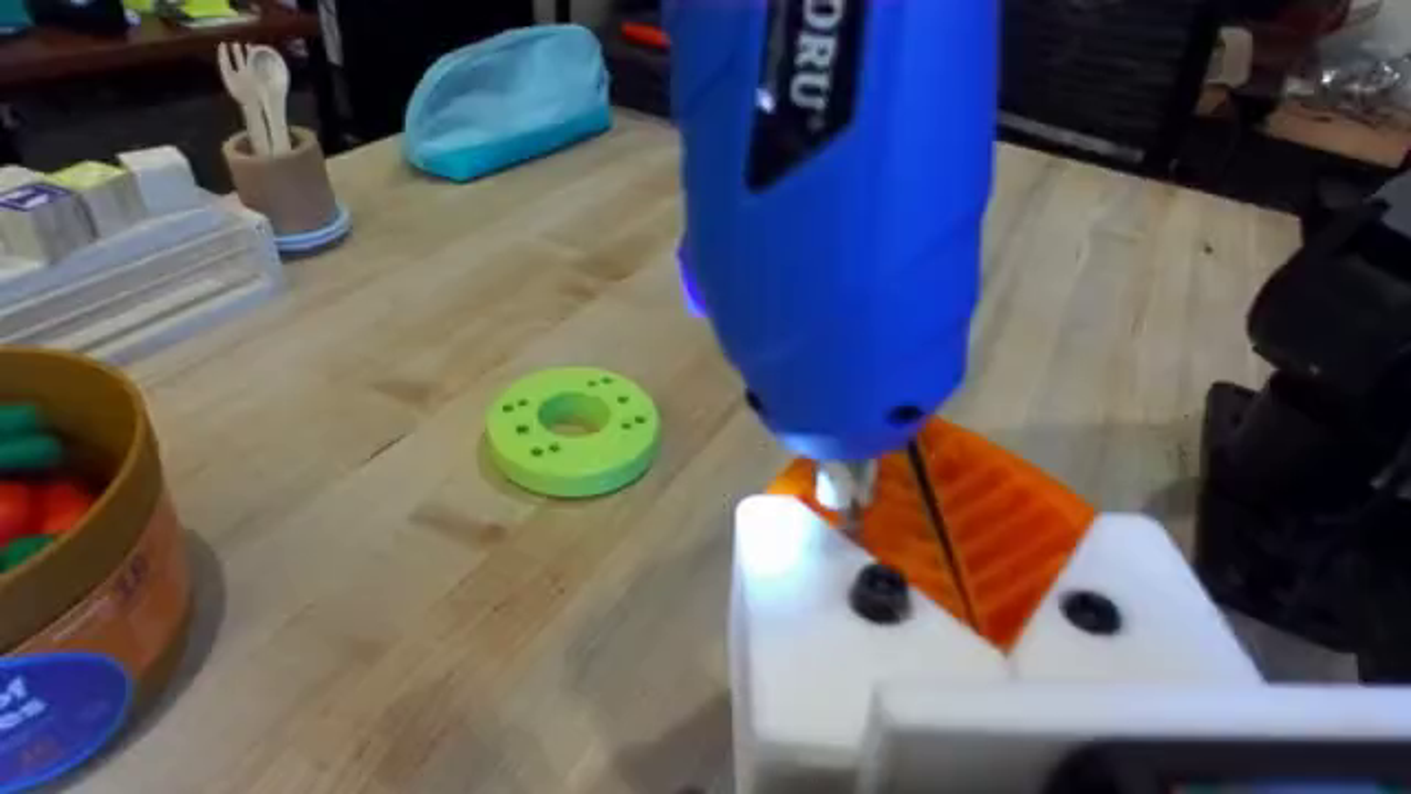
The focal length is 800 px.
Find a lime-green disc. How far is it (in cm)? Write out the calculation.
Pixel: (569, 420)
Endpoints: (488, 432), (658, 432)
Apparent size = 658 - 488 = 170 px
Real size ~ 8.5 cm
Distance from the camera = focal length * real size / apparent size = 800 * 8.5 / 170 = 40.0 cm
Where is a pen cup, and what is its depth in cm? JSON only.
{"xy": [281, 179], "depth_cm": 52.6}
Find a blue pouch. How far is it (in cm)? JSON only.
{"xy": [512, 95], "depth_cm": 69.5}
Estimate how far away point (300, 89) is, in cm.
274.4
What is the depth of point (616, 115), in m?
0.834
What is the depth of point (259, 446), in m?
0.405
